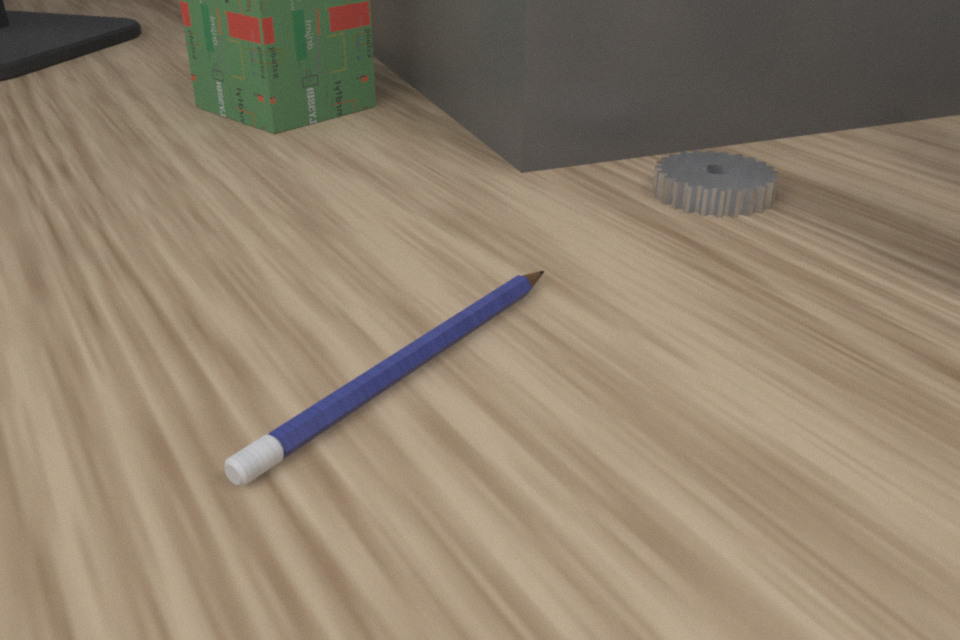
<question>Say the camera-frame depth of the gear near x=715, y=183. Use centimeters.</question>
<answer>about 35.1 cm</answer>
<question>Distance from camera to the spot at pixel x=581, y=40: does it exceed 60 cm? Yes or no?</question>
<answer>no</answer>
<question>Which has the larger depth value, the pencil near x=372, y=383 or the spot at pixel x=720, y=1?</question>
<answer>the spot at pixel x=720, y=1</answer>
